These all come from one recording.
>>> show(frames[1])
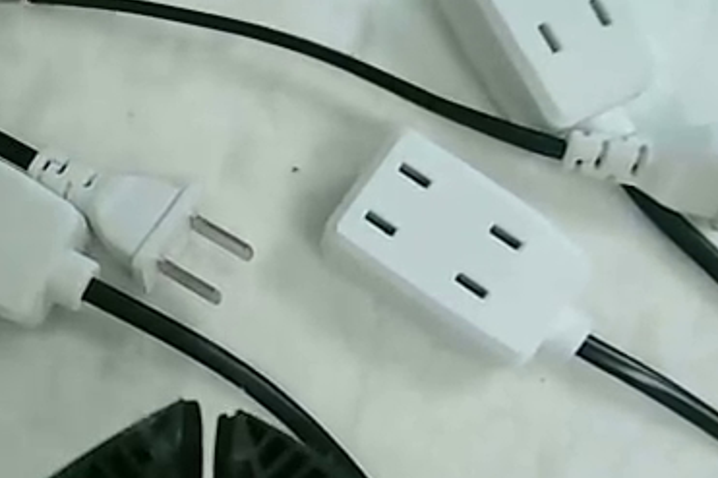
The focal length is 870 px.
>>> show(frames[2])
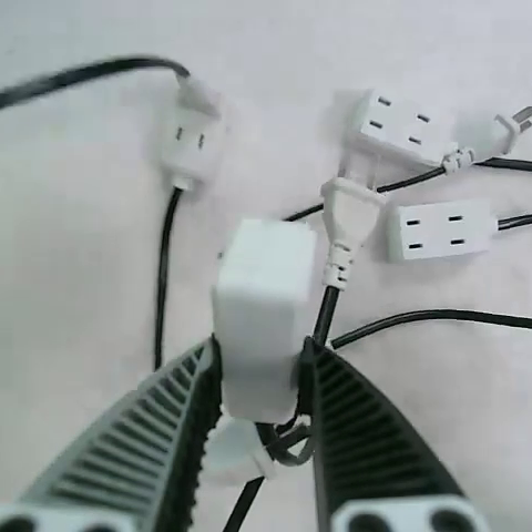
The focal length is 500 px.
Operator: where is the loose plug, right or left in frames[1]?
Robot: left
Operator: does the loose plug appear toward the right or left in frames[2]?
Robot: right
